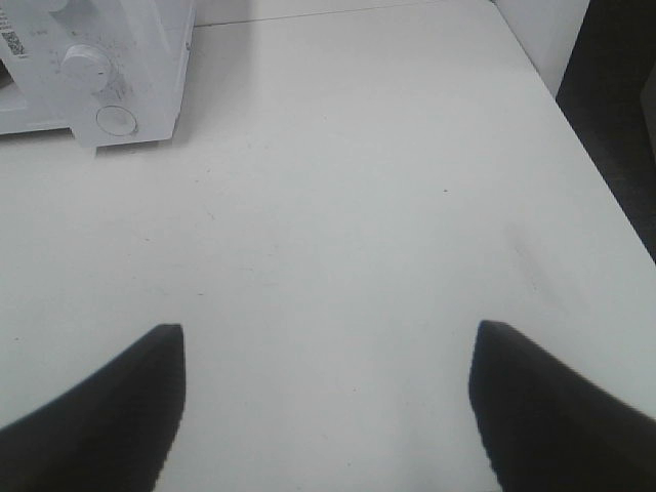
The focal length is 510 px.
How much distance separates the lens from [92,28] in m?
0.420

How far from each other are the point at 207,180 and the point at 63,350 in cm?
19.6

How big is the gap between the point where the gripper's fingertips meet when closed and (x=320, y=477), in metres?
0.247

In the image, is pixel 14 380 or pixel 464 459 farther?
pixel 14 380

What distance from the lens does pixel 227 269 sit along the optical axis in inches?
17.23

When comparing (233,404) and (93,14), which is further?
(93,14)

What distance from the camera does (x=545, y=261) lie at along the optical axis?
42.8 centimetres

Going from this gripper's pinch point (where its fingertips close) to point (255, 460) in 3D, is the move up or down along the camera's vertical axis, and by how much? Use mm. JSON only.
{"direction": "down", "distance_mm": 123}

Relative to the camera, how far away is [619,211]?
0.459 m

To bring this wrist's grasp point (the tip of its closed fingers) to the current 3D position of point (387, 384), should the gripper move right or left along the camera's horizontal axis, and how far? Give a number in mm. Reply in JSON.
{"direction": "right", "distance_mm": 42}

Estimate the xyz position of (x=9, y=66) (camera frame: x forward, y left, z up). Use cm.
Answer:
(44.1, 27.2, 13.6)

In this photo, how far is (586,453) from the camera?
0.074 m

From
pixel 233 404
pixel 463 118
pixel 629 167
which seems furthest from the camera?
pixel 629 167

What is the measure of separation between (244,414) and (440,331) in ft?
0.512

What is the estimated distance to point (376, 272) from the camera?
1.407ft

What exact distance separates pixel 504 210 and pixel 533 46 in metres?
0.247

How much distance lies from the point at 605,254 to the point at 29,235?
1.663 ft

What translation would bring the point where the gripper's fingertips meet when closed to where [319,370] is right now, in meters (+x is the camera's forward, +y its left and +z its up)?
(0.256, 0.007, -0.075)

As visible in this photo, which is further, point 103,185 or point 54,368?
point 103,185

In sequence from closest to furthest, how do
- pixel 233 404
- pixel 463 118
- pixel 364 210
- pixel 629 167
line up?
pixel 233 404 → pixel 364 210 → pixel 463 118 → pixel 629 167

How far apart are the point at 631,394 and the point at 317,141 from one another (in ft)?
1.144

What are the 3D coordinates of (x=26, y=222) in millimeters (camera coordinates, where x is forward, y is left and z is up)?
(483, 282, 3)

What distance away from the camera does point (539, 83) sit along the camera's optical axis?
1.907 feet

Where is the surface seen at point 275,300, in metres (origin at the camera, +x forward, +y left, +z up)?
(0.416, 0.043, -0.061)

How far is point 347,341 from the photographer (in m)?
0.389

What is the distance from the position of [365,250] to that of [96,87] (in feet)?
0.888

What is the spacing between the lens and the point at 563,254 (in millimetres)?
432
